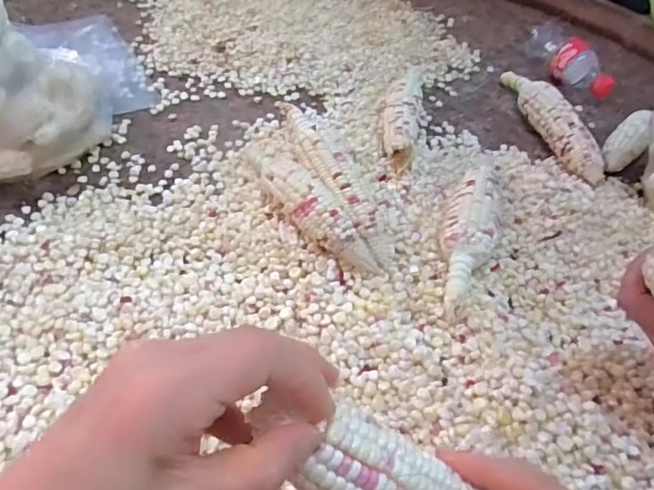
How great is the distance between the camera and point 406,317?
1.562 ft

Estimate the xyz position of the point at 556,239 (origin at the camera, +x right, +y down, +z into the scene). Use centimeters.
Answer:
(23.4, -0.5, 54.1)

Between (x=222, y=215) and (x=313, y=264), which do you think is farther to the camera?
(x=222, y=215)

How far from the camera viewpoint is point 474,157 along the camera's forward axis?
0.65m

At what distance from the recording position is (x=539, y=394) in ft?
1.35

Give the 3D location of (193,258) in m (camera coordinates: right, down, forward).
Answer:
(-0.127, 0.013, 0.505)

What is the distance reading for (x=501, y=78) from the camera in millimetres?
792

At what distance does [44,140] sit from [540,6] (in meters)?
0.82

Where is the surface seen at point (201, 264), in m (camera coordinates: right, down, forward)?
(-0.118, 0.018, 0.500)

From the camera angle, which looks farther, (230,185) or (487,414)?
(230,185)

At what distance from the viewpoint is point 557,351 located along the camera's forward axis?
473 mm

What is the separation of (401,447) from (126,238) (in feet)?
1.25

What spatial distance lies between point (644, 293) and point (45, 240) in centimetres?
49.0

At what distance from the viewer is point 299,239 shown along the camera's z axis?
0.50 metres

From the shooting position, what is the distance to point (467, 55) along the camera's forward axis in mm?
834

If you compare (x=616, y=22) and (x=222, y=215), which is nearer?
(x=222, y=215)

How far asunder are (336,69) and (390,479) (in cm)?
63.4

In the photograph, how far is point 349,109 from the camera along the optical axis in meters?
0.68

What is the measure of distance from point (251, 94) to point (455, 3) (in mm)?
476

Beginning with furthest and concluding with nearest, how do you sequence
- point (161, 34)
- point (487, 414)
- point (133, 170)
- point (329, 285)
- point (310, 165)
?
1. point (161, 34)
2. point (133, 170)
3. point (310, 165)
4. point (329, 285)
5. point (487, 414)

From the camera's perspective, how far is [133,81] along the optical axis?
0.69 metres

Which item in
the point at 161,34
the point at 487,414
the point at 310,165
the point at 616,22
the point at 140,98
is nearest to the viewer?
the point at 487,414

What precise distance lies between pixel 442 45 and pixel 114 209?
22.44 inches
